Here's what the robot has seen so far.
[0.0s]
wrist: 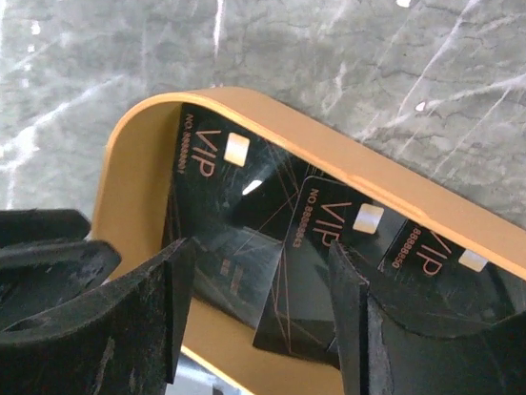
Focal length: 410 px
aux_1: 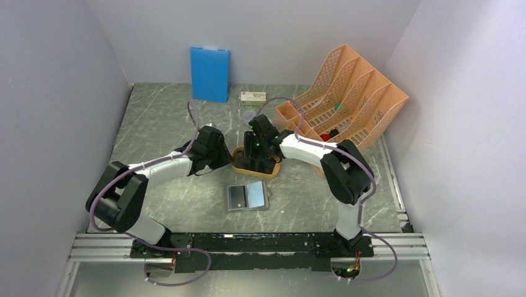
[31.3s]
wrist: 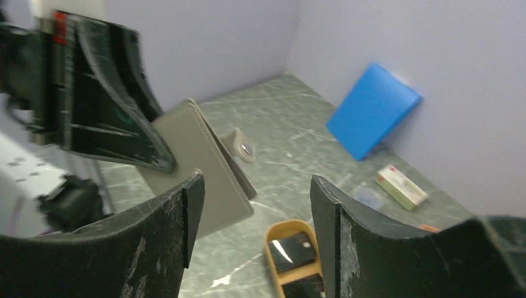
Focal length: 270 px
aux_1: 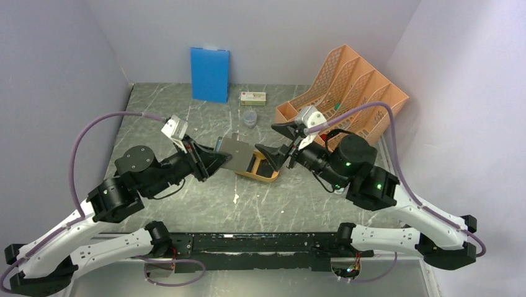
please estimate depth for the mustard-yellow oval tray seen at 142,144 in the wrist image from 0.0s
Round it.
about 6 inches
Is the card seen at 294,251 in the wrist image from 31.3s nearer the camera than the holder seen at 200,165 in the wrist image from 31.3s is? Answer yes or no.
no
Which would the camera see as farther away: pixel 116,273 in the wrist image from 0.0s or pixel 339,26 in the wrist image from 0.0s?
pixel 116,273 in the wrist image from 0.0s
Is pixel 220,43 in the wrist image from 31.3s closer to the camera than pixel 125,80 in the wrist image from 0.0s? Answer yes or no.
no
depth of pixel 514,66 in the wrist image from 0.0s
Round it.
about 5 inches
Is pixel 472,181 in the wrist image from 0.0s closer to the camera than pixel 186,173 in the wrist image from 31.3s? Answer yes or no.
yes
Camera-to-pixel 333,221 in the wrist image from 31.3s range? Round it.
about 4 inches
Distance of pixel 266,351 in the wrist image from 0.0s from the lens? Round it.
about 7 inches
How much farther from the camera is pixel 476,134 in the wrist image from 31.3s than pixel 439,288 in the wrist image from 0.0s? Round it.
18 inches
